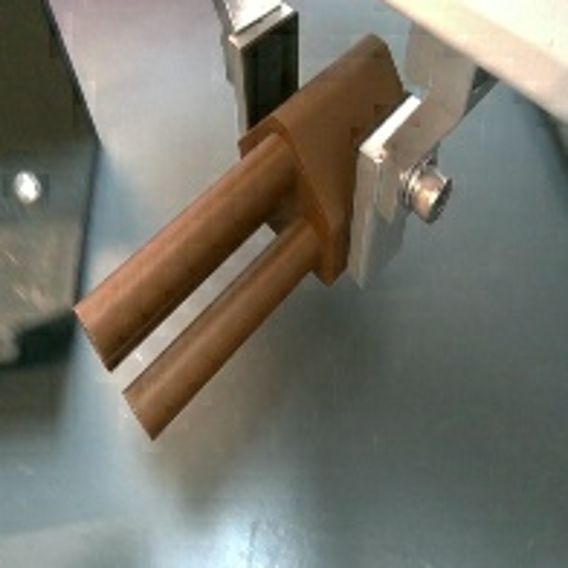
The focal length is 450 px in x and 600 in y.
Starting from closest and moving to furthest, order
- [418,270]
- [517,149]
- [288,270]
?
[288,270], [418,270], [517,149]

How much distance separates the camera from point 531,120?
0.21m

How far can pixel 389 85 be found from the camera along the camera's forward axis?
133 millimetres

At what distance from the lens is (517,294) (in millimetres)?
168

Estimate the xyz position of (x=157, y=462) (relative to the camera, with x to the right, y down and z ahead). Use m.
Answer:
(-0.041, 0.044, 0.148)

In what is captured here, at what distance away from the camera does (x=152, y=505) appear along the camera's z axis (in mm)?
142

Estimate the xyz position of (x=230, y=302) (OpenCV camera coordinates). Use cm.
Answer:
(-1.3, 0.4, 11.5)

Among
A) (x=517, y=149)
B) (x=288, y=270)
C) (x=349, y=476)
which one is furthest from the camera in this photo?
(x=517, y=149)

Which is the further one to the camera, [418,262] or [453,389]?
[418,262]

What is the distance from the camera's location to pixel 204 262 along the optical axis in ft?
0.36

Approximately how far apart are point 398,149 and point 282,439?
80 mm

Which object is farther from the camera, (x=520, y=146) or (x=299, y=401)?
(x=520, y=146)

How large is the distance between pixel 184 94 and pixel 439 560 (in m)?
0.19

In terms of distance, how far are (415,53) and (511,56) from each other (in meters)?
0.03

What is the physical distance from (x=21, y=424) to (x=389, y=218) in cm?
13.3

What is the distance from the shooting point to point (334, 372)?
15.8cm

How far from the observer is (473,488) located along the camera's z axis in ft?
0.45

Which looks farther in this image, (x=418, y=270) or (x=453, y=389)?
(x=418, y=270)

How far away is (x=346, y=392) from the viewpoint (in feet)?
0.51

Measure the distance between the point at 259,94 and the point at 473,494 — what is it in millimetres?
114

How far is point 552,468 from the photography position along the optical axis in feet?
0.46

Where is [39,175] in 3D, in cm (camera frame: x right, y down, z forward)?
(-10.6, -3.5, 19.8)

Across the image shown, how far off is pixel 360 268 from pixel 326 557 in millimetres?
65
